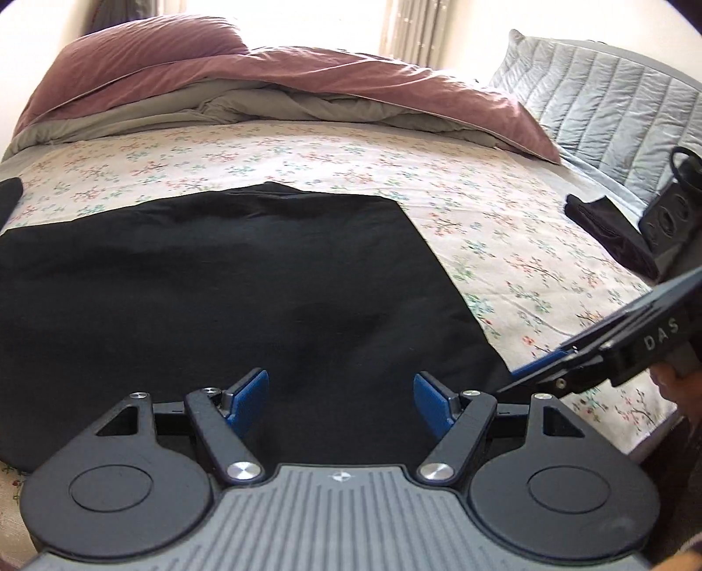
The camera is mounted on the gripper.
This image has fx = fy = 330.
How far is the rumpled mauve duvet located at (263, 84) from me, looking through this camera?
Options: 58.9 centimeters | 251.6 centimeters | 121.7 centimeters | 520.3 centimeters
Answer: 58.9 centimeters
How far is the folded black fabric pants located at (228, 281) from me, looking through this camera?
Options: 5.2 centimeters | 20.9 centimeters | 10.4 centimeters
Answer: 20.9 centimeters
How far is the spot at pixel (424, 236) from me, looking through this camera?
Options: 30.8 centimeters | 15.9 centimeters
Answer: 30.8 centimeters
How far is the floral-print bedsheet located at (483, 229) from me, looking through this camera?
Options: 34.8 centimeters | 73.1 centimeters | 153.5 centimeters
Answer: 34.8 centimeters
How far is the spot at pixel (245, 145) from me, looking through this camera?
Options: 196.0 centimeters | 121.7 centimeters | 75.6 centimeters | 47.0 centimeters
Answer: 47.0 centimeters
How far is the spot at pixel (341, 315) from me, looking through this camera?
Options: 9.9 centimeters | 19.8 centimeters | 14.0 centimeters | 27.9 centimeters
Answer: 19.8 centimeters
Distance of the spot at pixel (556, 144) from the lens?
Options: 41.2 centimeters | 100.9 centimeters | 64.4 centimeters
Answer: 100.9 centimeters
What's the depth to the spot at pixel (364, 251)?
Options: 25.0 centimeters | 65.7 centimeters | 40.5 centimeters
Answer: 25.0 centimeters
